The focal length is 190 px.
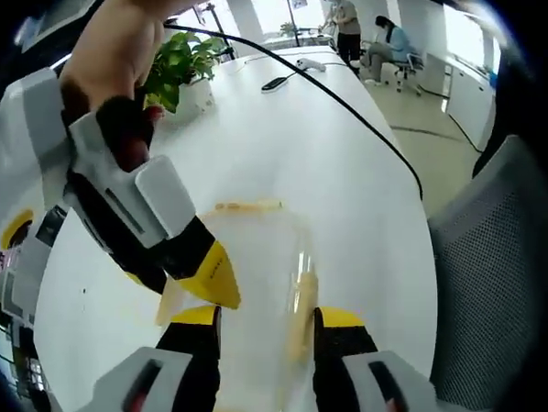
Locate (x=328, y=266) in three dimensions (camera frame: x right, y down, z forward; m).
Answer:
(0.058, 0.064, 0.194)

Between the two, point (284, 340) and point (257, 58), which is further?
point (257, 58)

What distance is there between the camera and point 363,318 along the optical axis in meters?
0.152

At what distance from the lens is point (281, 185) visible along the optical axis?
0.276 meters

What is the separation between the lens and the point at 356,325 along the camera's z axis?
76 mm

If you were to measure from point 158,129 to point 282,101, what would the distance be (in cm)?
48.2

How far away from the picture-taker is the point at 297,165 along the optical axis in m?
0.295

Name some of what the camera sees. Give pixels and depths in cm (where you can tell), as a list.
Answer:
- container (258, 294): 19.1 cm
- yellow latch (301, 311)

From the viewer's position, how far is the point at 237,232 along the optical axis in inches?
9.64

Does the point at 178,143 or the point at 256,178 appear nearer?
the point at 256,178

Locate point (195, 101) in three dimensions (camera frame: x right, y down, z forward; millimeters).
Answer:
(-232, -318, 490)

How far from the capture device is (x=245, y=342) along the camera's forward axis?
161 millimetres

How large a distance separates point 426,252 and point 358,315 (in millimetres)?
111

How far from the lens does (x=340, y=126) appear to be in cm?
34.0

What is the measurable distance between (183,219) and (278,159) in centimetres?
26.1

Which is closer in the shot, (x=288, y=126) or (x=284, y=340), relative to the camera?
(x=284, y=340)

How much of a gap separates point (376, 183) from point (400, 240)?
0.091 metres

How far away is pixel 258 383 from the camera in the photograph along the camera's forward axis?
131mm
